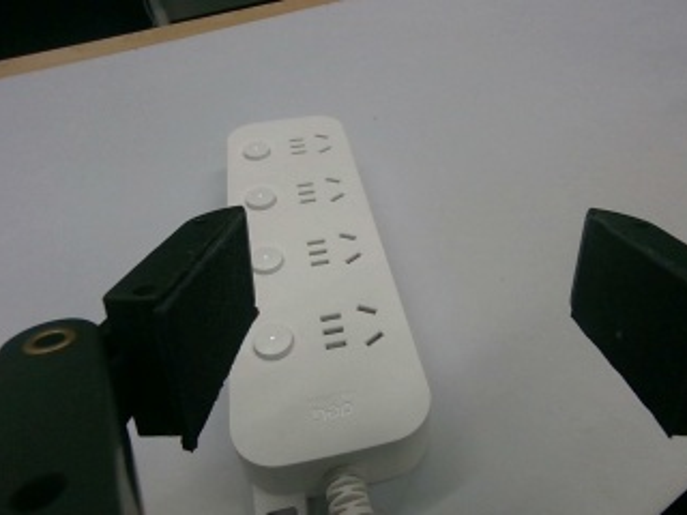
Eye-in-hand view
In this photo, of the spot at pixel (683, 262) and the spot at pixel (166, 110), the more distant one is the spot at pixel (166, 110).
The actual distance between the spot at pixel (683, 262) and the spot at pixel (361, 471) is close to 118 millimeters.
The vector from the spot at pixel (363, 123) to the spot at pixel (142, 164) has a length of 153 millimeters.
